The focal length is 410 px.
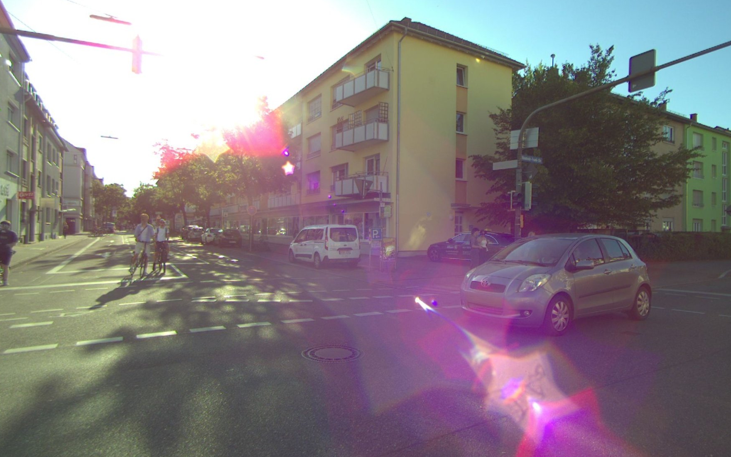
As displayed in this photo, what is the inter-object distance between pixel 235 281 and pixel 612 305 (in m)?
8.55

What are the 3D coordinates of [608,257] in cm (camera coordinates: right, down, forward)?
(411, 48, 704)

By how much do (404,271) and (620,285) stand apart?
7996 millimetres

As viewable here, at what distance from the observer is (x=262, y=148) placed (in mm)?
24510

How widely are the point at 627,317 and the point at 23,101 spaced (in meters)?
36.9

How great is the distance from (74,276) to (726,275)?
21665mm

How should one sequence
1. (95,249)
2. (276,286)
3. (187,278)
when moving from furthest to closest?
(95,249) → (187,278) → (276,286)

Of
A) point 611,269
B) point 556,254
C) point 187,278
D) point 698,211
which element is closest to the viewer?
point 611,269

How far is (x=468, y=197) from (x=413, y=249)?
5140 millimetres

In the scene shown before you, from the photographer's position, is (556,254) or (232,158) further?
(232,158)

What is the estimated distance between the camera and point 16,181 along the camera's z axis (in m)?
26.1

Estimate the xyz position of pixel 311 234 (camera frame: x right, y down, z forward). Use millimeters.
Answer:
(-2322, 265, 17413)

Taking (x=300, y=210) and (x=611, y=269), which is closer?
(x=611, y=269)

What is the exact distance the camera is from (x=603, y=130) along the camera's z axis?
18840 millimetres

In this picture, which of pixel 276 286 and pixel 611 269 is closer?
pixel 611 269

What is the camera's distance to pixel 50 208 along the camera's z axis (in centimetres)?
4008

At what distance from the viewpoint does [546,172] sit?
1920 cm

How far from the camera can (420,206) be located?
23.3 meters

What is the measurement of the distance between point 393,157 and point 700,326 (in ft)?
55.9

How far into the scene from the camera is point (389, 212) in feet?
73.5

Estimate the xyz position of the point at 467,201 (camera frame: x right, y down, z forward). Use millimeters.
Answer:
(6307, -1621, 25354)

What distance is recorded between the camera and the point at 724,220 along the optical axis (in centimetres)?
4541

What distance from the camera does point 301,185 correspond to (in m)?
32.9
